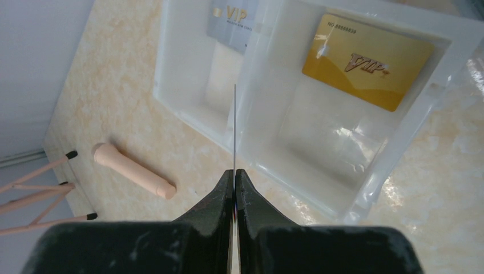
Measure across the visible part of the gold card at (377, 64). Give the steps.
Physical size ≈ 8.6 cm
Opposite edges: (313, 40), (414, 78)
Apparent size = √((414 − 313)² + (78 − 40)²) = 108 px
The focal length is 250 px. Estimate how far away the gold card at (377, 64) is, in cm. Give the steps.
Depth = focal length × physical size / apparent size = 250 × 8.6 / 108 = 19.9 cm
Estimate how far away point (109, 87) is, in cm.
49.8
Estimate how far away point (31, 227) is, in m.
0.629
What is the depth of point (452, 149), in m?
0.195
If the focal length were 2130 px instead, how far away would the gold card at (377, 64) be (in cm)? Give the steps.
Depth = focal length × physical size / apparent size = 2130 × 8.6 / 108 = 169.6 cm
